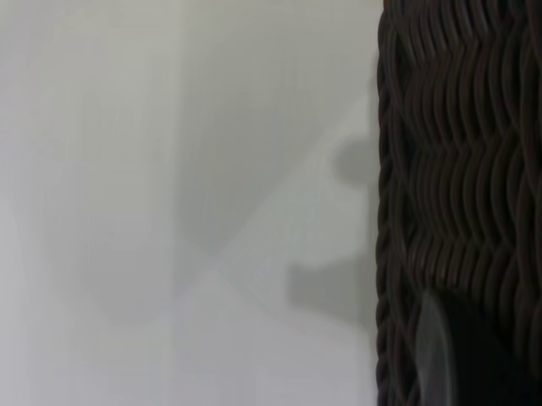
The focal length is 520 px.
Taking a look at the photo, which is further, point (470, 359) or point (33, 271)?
point (33, 271)

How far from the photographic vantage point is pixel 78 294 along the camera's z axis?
1.149ft

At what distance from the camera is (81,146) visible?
1.093 ft

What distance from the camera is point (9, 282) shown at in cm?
36.6

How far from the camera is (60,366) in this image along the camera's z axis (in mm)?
359

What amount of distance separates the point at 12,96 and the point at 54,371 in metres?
0.188

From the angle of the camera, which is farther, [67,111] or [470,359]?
[67,111]

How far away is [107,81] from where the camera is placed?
1.060ft

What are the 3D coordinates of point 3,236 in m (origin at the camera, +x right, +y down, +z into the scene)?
(-0.189, 0.019, 0.362)

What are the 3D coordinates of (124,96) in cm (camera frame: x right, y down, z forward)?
(-9.3, -6.9, 32.1)

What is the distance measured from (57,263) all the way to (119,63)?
0.460ft

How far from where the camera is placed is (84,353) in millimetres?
351

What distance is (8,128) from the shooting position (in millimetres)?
347

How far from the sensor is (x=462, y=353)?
3.79 inches

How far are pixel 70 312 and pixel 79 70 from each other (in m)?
0.160

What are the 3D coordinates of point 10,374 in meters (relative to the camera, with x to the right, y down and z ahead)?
(-0.189, 0.117, 0.371)

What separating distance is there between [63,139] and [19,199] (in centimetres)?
5.5

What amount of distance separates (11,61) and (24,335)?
0.187 meters

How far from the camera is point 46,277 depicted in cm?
35.7

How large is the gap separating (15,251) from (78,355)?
8.4cm
